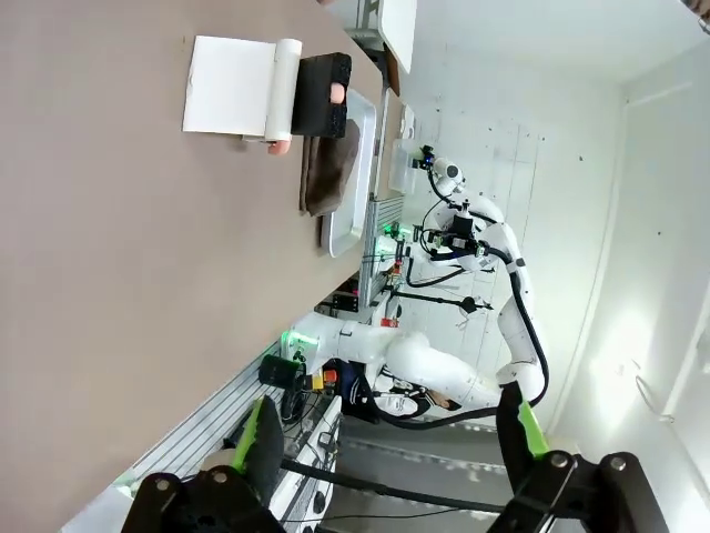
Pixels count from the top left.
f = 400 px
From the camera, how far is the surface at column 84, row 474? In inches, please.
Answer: Maybe 11.0 in.
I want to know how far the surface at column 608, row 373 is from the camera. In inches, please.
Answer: It's about 114.2 in away.
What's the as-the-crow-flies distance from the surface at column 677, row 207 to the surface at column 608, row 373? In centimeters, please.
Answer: ~151.0 cm
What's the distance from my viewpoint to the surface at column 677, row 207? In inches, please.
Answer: About 86.0 in from the camera.
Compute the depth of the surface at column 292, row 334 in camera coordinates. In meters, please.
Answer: 1.098 m.
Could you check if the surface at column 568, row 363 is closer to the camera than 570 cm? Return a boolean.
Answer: True
